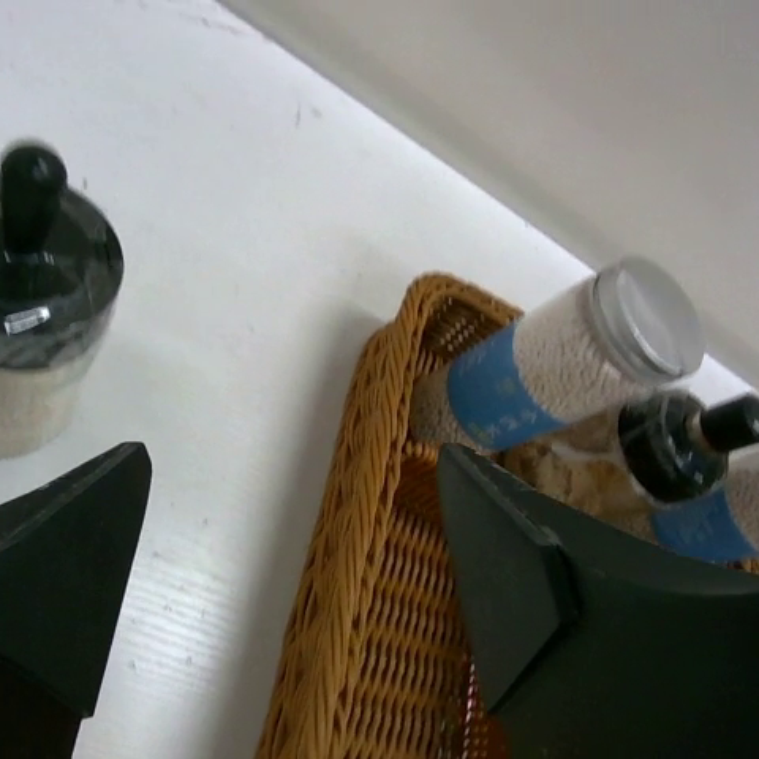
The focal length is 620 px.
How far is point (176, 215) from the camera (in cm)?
36.0
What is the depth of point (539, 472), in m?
0.365
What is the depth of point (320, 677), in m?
0.230
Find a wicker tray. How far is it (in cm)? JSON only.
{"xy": [377, 683], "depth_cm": 29.2}
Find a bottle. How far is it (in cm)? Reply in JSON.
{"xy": [619, 336], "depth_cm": 25.2}
